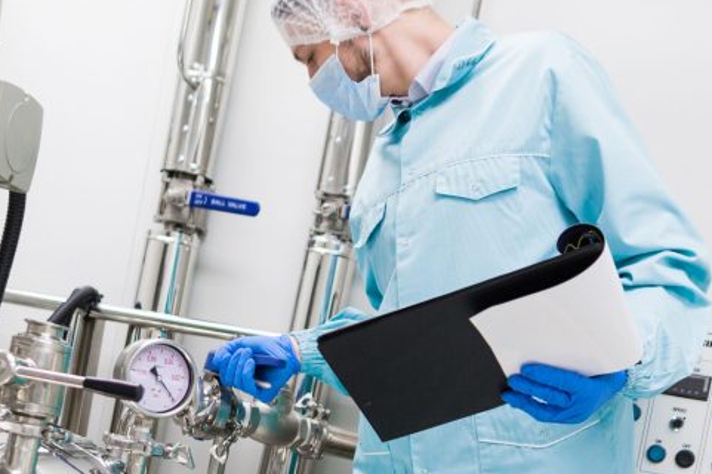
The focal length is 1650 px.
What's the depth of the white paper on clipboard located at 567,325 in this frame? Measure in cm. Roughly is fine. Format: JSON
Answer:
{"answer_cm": 183}
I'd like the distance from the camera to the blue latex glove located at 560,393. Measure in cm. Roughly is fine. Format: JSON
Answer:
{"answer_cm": 193}
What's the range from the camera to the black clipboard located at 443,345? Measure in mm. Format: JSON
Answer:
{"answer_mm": 1887}
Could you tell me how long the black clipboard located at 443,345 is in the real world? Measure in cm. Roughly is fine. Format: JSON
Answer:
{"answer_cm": 34}
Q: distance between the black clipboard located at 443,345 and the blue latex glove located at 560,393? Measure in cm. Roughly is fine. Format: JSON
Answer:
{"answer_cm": 16}
